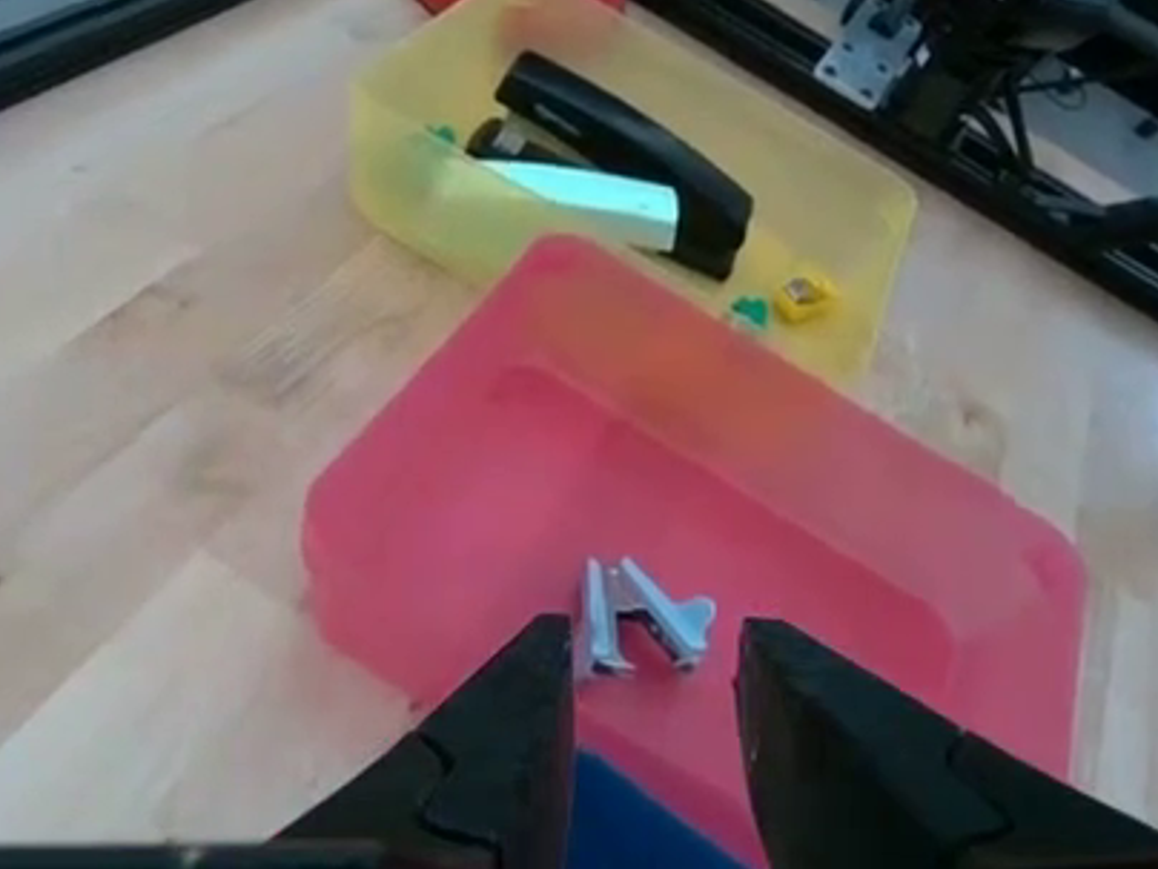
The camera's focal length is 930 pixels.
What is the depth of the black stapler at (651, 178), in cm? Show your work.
Real span ≈ 14.5 cm
Edges: (513, 67), (739, 248)
Span in the image = √((739 - 513)² + (248 - 67)²) = 290 px
Distance from the camera = focal length · real span / span in the image = 930 · 14.5 / 290 = 46.5 cm
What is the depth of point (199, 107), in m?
0.448
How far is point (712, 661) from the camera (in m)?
0.362
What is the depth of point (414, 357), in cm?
40.2
